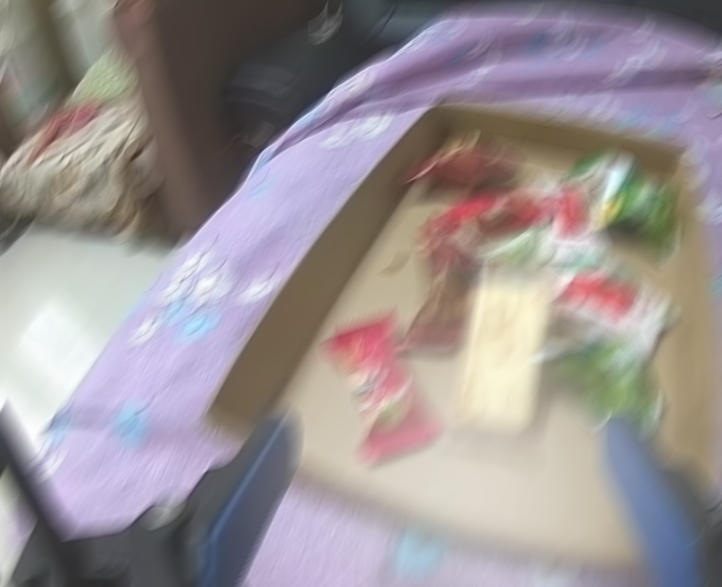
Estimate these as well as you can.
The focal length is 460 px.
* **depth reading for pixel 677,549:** 5.6cm
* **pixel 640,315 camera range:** 19.7cm
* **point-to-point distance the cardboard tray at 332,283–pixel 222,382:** 9.3cm
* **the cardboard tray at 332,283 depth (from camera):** 26.3cm
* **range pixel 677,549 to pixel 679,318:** 19.7cm
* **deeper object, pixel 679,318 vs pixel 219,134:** pixel 219,134
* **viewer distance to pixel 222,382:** 19.5cm
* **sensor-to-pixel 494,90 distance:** 41.8cm
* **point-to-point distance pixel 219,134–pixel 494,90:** 114.3cm
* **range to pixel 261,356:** 21.7cm
